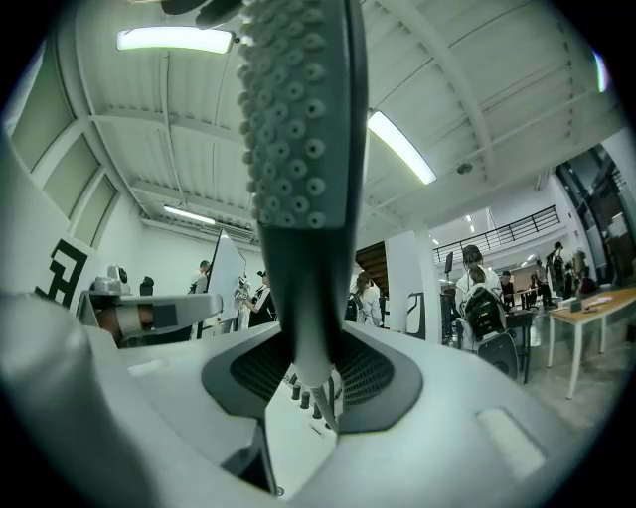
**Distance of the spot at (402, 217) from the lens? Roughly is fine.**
Looks like 284 centimetres.

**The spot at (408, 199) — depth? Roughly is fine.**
About 231 centimetres from the camera.

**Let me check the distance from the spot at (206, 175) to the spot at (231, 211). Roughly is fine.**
approx 90 centimetres

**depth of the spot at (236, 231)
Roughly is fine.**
That's 337 centimetres.

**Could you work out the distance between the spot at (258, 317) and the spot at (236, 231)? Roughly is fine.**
Straight line: 257 centimetres.

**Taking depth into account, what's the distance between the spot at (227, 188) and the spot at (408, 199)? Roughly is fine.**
roughly 318 centimetres

